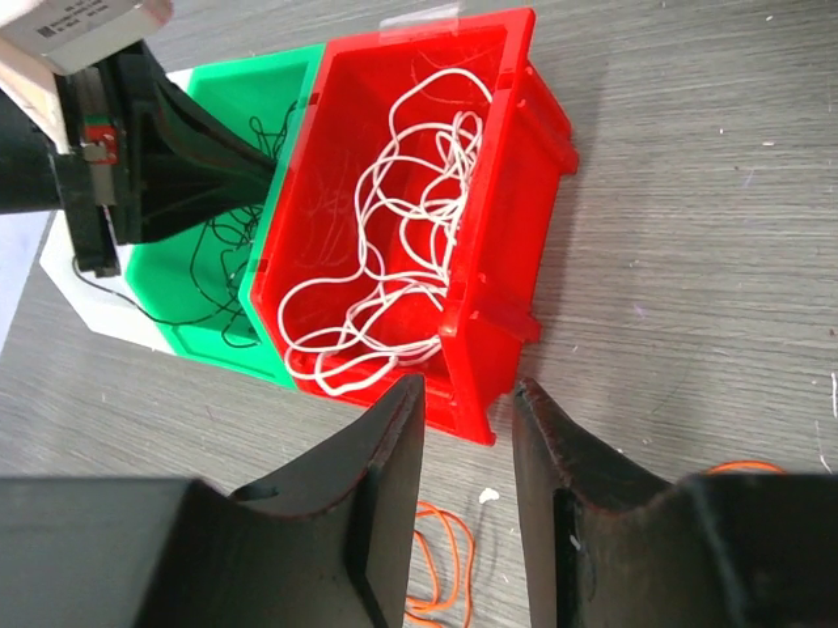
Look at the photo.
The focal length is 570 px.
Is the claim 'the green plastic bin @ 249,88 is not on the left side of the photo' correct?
no
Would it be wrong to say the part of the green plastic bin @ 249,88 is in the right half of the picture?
yes
